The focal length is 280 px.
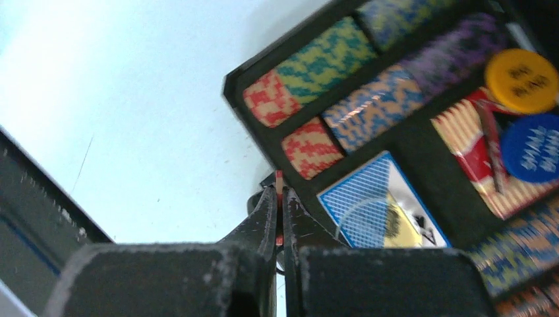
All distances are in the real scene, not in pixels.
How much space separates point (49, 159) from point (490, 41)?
1.414 feet

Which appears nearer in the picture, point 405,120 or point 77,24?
point 405,120

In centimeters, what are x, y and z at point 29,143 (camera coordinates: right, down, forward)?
(-28.3, -1.8, 31.5)

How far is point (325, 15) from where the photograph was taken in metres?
0.221

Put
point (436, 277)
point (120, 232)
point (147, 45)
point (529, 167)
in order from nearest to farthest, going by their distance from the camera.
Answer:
1. point (436, 277)
2. point (529, 167)
3. point (147, 45)
4. point (120, 232)

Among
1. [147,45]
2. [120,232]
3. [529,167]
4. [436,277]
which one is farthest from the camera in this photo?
[120,232]

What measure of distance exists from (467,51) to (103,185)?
362 mm

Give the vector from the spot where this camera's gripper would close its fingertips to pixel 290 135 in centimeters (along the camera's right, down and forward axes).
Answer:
(0.7, -3.7, 8.0)

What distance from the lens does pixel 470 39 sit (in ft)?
0.642

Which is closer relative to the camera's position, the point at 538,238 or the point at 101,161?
the point at 538,238

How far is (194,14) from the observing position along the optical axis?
0.927 feet

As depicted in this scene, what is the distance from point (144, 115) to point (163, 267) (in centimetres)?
30.2

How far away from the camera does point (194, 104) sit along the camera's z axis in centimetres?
29.1

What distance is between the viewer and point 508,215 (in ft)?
0.723

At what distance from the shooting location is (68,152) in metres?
0.311

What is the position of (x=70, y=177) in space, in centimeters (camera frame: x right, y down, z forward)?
(-23.7, 2.0, 31.4)

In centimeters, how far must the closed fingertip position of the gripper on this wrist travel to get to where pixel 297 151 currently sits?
7.3

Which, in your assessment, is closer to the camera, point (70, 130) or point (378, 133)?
point (378, 133)

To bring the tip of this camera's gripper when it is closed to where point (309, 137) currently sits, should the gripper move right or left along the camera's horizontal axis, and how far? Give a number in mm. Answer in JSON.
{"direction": "right", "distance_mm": 22}

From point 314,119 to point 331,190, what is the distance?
0.057 m

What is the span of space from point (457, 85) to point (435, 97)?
1.9cm

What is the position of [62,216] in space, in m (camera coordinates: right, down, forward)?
(-0.248, 0.065, 0.318)

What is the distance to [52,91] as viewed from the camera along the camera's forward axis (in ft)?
1.006

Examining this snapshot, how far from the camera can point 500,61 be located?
0.200 m

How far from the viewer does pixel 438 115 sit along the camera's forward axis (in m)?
0.218

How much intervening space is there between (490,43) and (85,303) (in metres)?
0.253

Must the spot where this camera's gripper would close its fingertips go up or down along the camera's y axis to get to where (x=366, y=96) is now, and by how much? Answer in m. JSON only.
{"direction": "up", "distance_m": 0.064}
